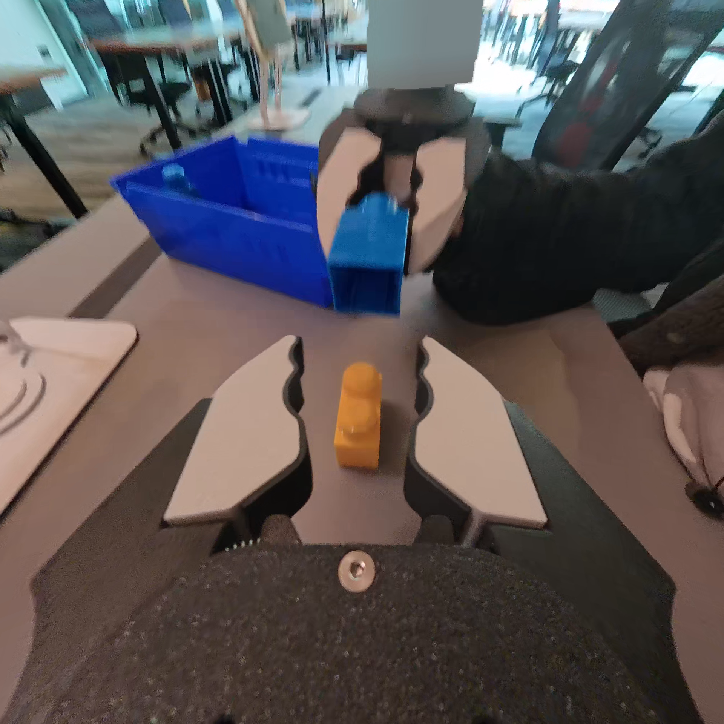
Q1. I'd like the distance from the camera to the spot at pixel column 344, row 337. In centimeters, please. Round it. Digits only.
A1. 33

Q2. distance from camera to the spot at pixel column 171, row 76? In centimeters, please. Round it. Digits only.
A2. 313

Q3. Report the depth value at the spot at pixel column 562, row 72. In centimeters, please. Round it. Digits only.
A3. 307

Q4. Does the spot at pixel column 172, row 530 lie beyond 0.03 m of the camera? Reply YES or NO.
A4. YES

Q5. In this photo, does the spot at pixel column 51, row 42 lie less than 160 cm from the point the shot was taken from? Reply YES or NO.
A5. NO

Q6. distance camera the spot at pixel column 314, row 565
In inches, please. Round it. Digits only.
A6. 2

